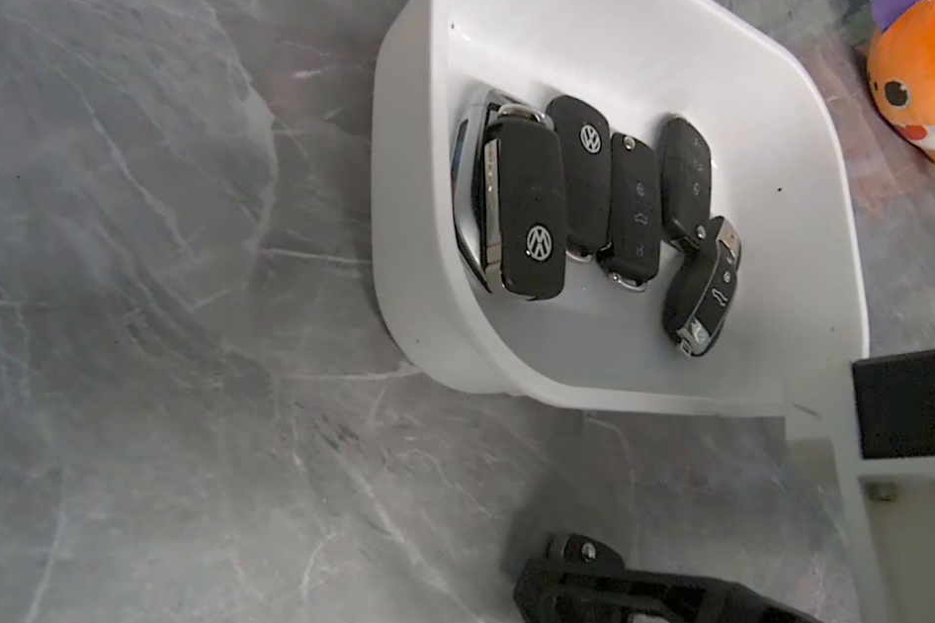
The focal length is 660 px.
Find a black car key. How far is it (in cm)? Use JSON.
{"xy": [632, 254], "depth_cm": 29.0}
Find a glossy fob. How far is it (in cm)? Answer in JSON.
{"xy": [520, 171], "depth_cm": 24.9}
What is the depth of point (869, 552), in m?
0.168
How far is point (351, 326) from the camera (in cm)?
22.7
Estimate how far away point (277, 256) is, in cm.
21.7
